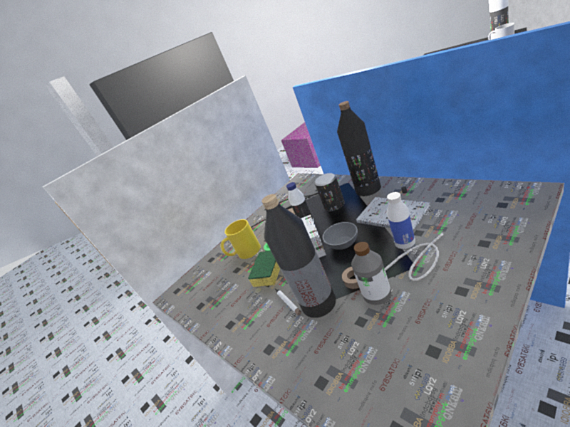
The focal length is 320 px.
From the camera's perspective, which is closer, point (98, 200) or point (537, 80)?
point (537, 80)

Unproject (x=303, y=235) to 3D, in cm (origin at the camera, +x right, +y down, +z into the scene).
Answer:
(3.8, 4.4, 64.5)

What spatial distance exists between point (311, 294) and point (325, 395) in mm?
193

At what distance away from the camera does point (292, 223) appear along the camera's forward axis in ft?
2.070

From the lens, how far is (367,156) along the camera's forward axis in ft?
3.309

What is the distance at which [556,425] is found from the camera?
94.2 centimetres

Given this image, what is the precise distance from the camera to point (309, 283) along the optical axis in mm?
686

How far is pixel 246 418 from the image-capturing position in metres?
1.309

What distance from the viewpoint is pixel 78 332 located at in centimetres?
228.0

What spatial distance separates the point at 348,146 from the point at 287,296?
49.3 centimetres

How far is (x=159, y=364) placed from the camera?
5.689ft

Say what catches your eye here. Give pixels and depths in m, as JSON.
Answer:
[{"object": "bottle", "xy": [400, 222], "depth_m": 0.772}]

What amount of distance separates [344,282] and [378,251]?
137 mm

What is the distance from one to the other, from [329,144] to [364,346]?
99.3 cm

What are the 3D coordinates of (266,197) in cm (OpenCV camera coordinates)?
(-3.6, -3.2, 63.1)

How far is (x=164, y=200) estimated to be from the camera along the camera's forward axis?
111.9 cm

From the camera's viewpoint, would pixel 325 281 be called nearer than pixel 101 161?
Yes
